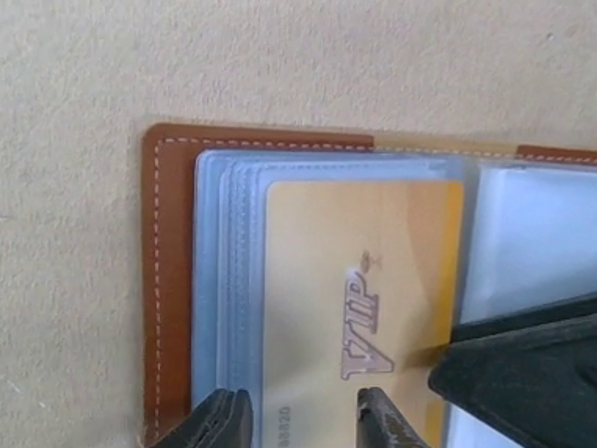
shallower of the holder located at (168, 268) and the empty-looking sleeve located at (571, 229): the holder
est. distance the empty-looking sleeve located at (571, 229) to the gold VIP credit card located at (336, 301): 0.073 metres
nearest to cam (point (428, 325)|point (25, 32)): point (25, 32)
